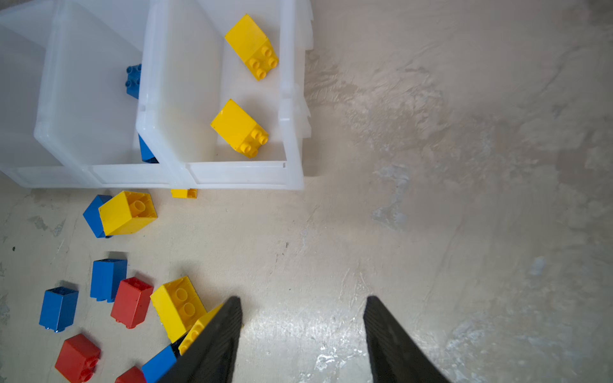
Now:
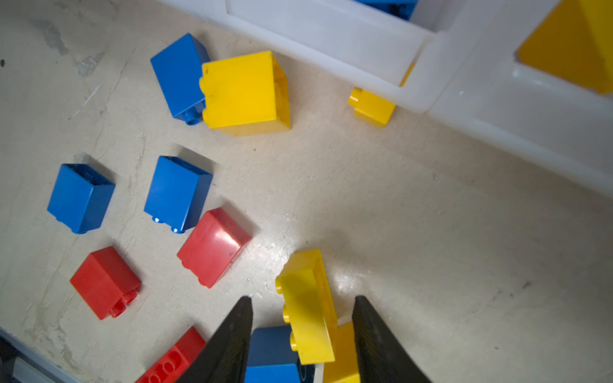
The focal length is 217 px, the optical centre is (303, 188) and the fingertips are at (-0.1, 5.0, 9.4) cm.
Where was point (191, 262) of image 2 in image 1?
[120, 317]
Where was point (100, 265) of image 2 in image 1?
[71, 346]
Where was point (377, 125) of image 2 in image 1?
[192, 198]
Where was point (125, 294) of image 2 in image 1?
[88, 360]
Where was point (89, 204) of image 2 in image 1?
[62, 308]
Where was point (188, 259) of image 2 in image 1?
[118, 316]
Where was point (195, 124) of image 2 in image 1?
[111, 236]
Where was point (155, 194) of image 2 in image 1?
[93, 284]
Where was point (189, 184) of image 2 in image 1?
[110, 270]
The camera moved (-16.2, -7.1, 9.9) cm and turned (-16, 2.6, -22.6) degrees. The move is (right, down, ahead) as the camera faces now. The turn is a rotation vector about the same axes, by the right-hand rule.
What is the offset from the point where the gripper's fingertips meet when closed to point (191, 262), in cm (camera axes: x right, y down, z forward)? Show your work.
Match in image 1: (120, 317)
Lens distortion: small
Without the rotation = (120, 317) rotated by (16, -2.6, 22.6) degrees = (94, 174)
Shift in x = 94 - 191 = -97 px
Pixels from centre = 94 - 303 = -209 px
Depth = (focal length × move right - pixels from centre × move ahead) / shift = (217 × (-16.2) - (-209) × 9.9) / (-97) = (-3515.4 - (-2069.1)) / (-97) = -1446.3 / (-97) = 14.9 cm
Right of the camera ≈ -7.7 cm
Down from the camera ≈ 4.8 cm
From the fingertips = (right, down, depth) - fingertips = (-7.7, 4.8, 14.9) - (-0.1, 5.0, 9.4) = (-7.6, -0.2, 5.5) cm
Would the fingertips close on that exact spot? no
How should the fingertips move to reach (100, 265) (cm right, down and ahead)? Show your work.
Match in image 1: (71, 346)
Lens distortion: small, but non-square pixels can throw off triangulation
Estimated depth ≈ 15.9 cm
Right of the camera ≈ -15.0 cm
Down from the camera ≈ 5.3 cm
From the fingertips = (right, down, depth) - fingertips = (-15.0, 5.3, 15.9) - (-0.1, 5.0, 9.4) = (-14.9, 0.3, 6.5) cm
Would the fingertips close on that exact spot? no
